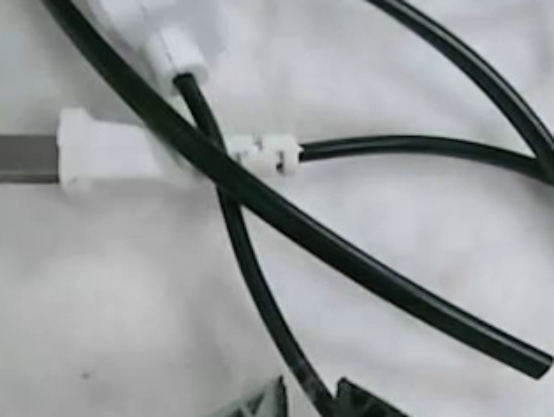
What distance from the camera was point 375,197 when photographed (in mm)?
132

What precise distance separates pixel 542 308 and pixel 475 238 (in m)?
0.016

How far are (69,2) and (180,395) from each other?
0.207 feet

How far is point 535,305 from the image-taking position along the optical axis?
12.8cm

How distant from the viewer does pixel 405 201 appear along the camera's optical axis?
0.431 feet

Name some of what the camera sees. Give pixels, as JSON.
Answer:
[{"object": "black cord", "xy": [241, 248]}]

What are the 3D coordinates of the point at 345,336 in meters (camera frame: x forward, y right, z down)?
(0.129, 0.011, 0.021)

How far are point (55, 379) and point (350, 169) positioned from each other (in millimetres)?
59

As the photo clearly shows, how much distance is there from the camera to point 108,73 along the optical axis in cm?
11.9

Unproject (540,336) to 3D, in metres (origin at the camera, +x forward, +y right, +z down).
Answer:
(0.128, 0.043, 0.021)

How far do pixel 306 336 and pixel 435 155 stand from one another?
0.037 metres

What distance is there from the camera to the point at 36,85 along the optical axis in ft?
0.451

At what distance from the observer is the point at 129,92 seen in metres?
0.118

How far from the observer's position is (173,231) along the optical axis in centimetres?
13.2

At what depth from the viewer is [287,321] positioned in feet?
0.425
